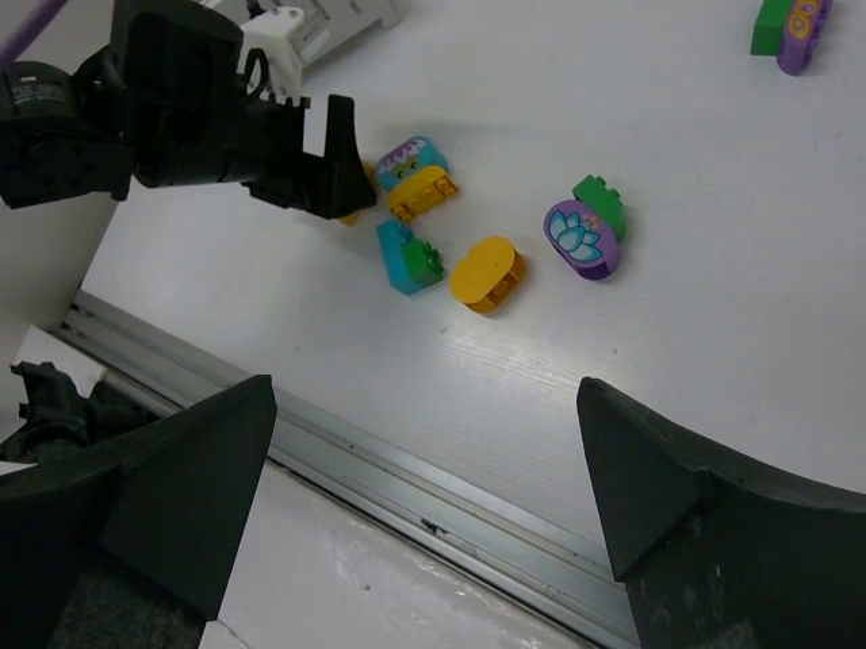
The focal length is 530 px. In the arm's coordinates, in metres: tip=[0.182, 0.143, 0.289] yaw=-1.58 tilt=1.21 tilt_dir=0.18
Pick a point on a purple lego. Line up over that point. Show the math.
Purple lego: at (582, 237)
Going straight down, the gripper lands at: (604, 446)
Offset right in the picture ~ 0.003 m
Offset up in the picture ~ 0.152 m
Picture right, in the arm's axes = (cos(yaw), sin(yaw)) = (cos(-1.58), sin(-1.58)) = (-0.009, -1.000)
Picture up, in the arm's axes = (-sin(yaw), cos(yaw)) = (1.000, -0.009)
Move = offset right * picture right + offset up * picture up = 0.003 * (-0.009, -1.000) + 0.152 * (1.000, -0.009) = (0.152, -0.004) m
Goal = tip + move = (0.182, 0.143) + (0.152, -0.004) = (0.334, 0.139) m
Length of the move = sqrt(0.152**2 + (-0.004)**2) = 0.152 m
Already lined up (within 0.02 m)? 0.152 >= 0.02, so no
